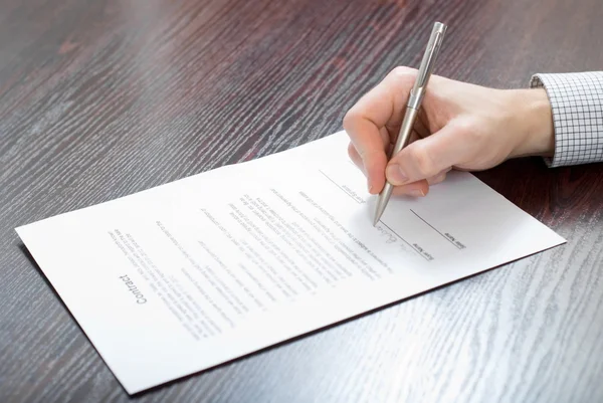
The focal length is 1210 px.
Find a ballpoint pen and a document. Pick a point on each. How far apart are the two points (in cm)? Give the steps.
Ballpoint pen: at (413, 109), depth ≈ 70.8 cm
Document: at (262, 256), depth ≈ 65.7 cm
Difference in the image plane ≈ 12.0 cm
Depth difference = 70.8 - 65.7 = 5.1 cm
Straight-line distance = √(difference in the image plane² + depth difference²) = √(12.0² + 5.1²) = 13.0 cm
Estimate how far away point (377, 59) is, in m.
0.86
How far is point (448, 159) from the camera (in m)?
0.69
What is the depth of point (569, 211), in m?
0.71
